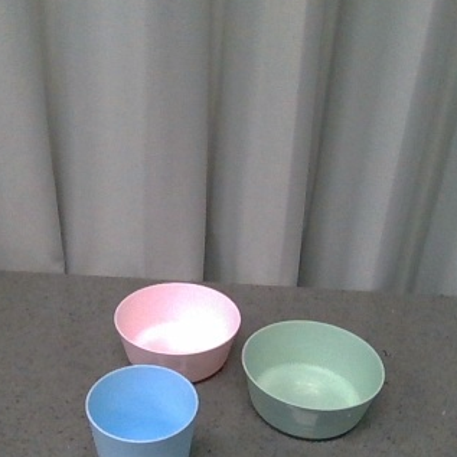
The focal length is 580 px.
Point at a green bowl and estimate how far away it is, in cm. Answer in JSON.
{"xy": [316, 378], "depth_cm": 53.2}
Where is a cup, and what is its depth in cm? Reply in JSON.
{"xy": [140, 407], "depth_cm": 43.7}
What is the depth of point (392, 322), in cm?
62.2
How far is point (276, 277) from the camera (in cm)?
68.9
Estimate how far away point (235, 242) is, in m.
0.69
